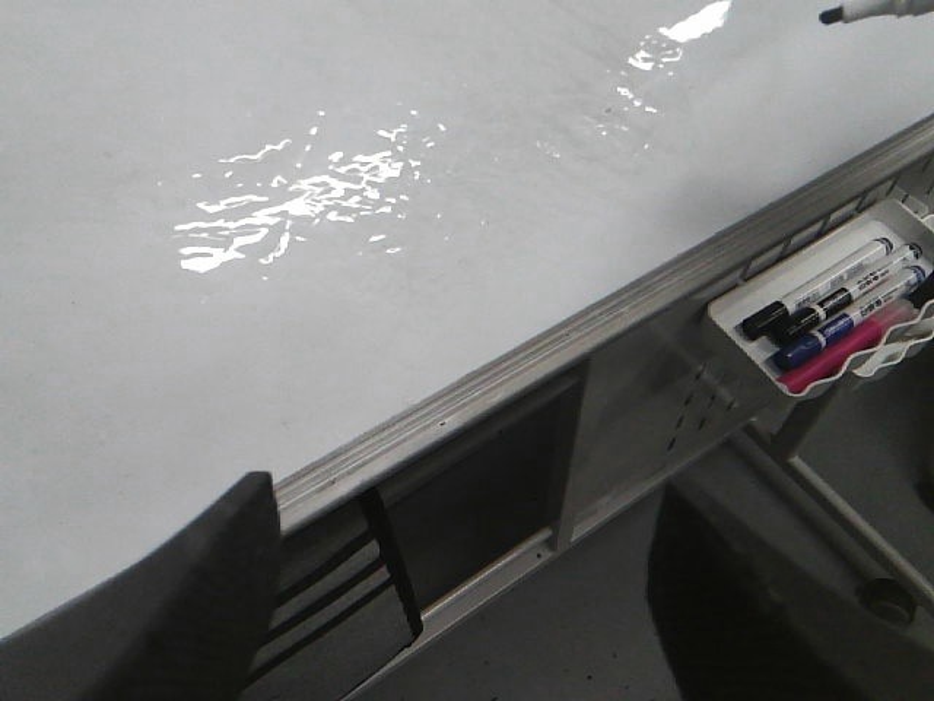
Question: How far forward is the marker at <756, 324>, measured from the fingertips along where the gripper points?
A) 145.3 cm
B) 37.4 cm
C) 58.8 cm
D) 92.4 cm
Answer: B)

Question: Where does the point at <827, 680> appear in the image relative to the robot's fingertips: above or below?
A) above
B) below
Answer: B)

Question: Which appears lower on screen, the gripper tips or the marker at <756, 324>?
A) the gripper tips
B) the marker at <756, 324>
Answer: A)

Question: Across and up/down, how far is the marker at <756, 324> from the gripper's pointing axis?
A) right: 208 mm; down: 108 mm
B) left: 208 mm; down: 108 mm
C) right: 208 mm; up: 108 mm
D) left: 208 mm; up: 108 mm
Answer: A)

